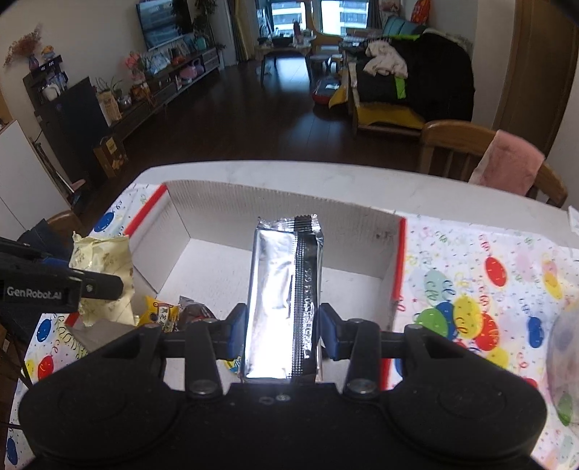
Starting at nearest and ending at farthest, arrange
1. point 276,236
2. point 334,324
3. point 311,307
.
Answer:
1. point 334,324
2. point 311,307
3. point 276,236

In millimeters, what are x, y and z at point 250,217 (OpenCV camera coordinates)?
(-39, -33, 307)

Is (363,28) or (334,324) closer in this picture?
(334,324)

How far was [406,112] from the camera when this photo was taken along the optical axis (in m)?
1.51

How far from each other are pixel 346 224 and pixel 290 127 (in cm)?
202.3

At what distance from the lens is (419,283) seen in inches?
11.84

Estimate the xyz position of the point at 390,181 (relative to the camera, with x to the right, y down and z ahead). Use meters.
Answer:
(0.178, -0.109, 0.421)

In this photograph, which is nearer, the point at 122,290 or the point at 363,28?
the point at 122,290

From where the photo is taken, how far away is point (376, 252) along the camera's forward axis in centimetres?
27.8

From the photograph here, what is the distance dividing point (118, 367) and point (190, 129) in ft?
8.58

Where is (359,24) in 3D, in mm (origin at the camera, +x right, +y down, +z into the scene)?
(1215, -3594, 3120)

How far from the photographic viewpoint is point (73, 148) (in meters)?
1.54

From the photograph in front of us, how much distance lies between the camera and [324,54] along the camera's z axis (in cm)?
310.9

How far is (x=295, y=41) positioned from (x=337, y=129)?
5.474 ft

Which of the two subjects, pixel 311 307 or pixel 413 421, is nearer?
pixel 413 421

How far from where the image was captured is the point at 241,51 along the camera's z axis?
3638mm

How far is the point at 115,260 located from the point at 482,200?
1.712 ft

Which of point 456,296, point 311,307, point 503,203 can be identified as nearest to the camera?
point 311,307

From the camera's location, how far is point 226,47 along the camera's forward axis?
11.324ft

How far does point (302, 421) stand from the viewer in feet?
0.15

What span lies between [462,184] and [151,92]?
306.4 cm

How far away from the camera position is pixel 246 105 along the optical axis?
244.6 cm

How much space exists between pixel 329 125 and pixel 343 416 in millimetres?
2237
